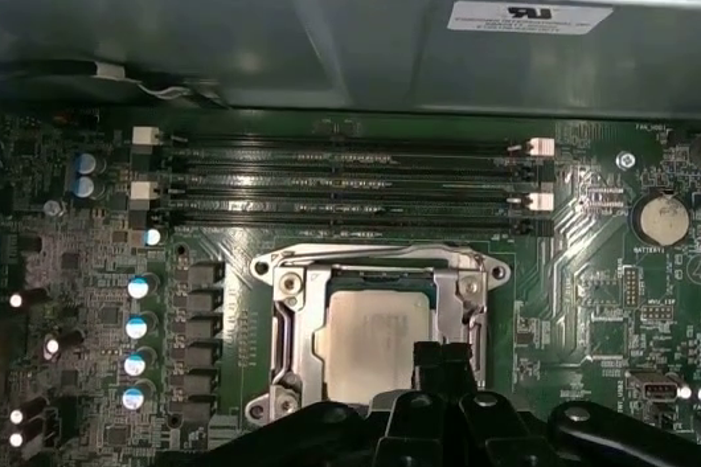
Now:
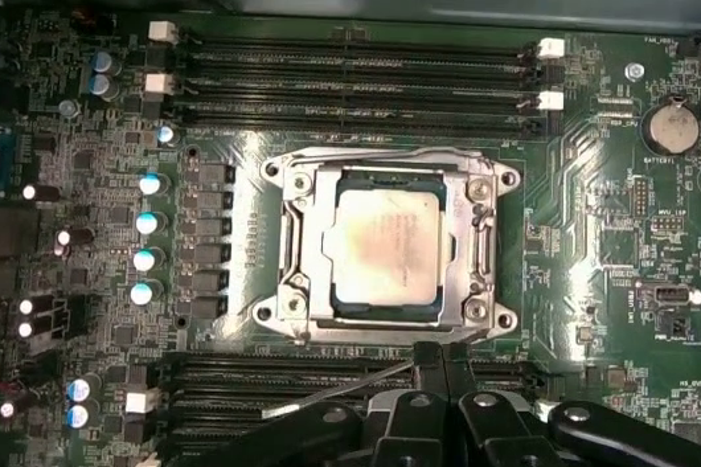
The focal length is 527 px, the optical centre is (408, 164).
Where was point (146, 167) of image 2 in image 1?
[134, 266]
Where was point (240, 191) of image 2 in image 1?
[229, 287]
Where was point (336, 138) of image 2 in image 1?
[326, 234]
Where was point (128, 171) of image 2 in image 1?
[117, 270]
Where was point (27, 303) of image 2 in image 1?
[17, 413]
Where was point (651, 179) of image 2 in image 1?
[641, 268]
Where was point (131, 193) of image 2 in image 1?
[120, 293]
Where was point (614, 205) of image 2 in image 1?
[604, 296]
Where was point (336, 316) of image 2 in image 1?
hidden
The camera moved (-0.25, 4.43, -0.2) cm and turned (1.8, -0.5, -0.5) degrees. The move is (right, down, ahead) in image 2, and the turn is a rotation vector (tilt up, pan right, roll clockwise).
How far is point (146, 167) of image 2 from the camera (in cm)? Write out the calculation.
Match in image 1: (134, 266)
Lens distortion: small
Without the rotation = (134, 266) rotated by (-1.8, 0.5, 0.5) degrees = (137, 280)
Disparity in y = 280 - 167 = 113 px
Pixels from centre = 280 - 164 = 116 px
Depth = (focal length * move down - pixels from centre * move ahead) / disparity = (527 * 4.43 - 116 * (-0.2)) / 113 = (2334.61 - (-23.2)) / 113 = 2357.81 / 113 = 20.9 cm
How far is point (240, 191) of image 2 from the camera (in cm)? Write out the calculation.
Match in image 1: (229, 287)
Lens distortion: small
Without the rotation = (229, 287) rotated by (-1.8, 0.5, 0.5) degrees = (232, 303)
Disparity in y = 303 - 191 = 112 px
Pixels from centre = 303 - 164 = 139 px
Depth = (focal length * move down - pixels from centre * move ahead) / disparity = (527 * 4.43 - 139 * (-0.2)) / 112 = (2334.61 - (-27.8)) / 112 = 2362.41 / 112 = 21.1 cm
